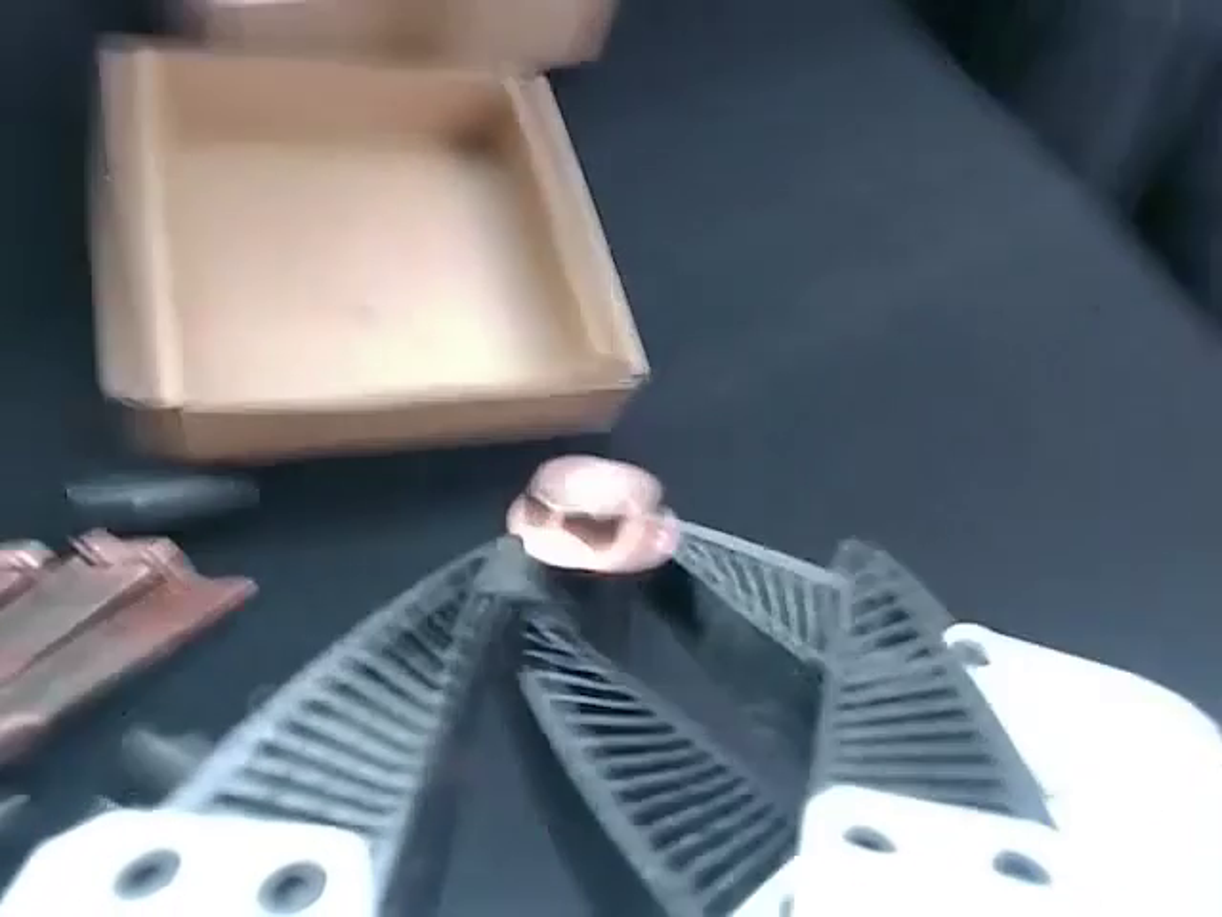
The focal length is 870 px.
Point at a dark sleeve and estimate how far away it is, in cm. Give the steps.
Pixel: (163, 497)
Endpoints: (162, 476), (162, 526)
Span in the image = 526 − 476 = 50 px
Real span ≈ 1.5 cm
Depth = focal length × real span ÷ span in the image = 870 × 1.5 ÷ 50 = 26.1 cm
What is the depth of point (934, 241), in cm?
41.5
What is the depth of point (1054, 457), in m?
0.386
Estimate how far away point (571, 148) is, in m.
0.356
